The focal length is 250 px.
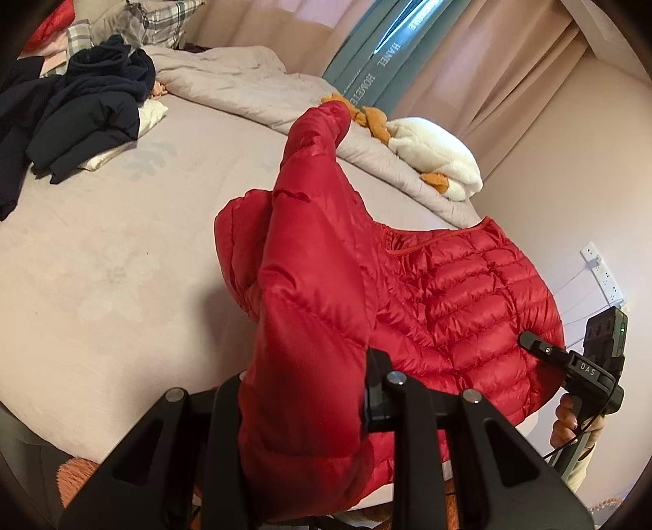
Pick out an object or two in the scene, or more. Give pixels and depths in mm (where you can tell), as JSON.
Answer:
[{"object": "red quilted puffer jacket", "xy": [468, 294]}, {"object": "rumpled grey duvet", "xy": [244, 85], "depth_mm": 639}, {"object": "pale bed sheet", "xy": [102, 265]}]

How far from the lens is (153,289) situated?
0.241 meters

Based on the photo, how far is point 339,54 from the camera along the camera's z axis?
978 mm

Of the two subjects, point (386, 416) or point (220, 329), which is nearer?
point (386, 416)

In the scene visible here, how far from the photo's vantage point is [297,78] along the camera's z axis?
0.997 metres

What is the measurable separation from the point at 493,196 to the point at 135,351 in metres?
1.897

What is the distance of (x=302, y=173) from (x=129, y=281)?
0.866 ft

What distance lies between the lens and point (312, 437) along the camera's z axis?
54 millimetres

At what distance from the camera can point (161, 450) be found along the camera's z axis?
1.55 inches

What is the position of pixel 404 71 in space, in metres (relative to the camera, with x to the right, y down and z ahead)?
(0.431, -1.081, 1.022)

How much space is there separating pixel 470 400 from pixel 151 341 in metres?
0.276

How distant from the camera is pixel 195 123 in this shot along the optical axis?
1.617 ft

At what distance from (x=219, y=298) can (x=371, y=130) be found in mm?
928

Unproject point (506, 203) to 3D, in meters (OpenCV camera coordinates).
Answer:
(1.167, -0.413, 1.281)

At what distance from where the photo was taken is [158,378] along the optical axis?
191mm

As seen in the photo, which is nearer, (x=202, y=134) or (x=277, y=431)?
(x=277, y=431)

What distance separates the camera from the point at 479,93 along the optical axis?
103.3 centimetres

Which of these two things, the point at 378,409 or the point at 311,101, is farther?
the point at 311,101
